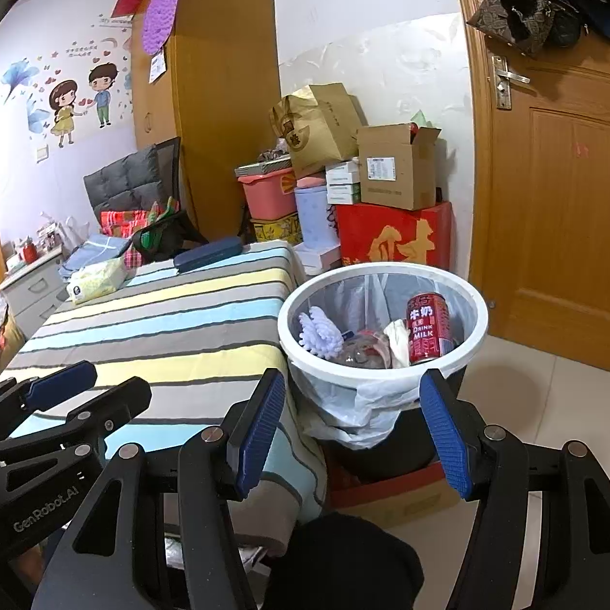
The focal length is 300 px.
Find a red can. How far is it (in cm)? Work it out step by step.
Position in the image: (427, 309)
Edges: (409, 330), (449, 324)
Apparent size = sqrt((449 - 409)^2 + (330 - 324)^2) = 40 px
Actual size ≈ 4.4 cm
Distance from the camera = focal length * actual size / apparent size = 300 * 4.4 / 40 = 33.0 cm
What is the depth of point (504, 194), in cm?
78.7
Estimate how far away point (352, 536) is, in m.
0.195
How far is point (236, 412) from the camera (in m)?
0.088
